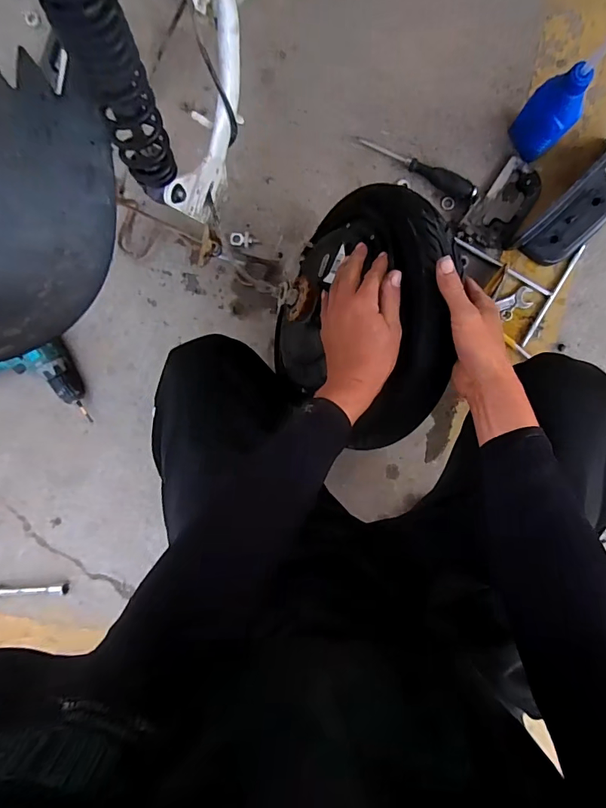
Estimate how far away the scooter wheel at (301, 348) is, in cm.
52.9
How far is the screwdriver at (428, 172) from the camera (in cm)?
69.3
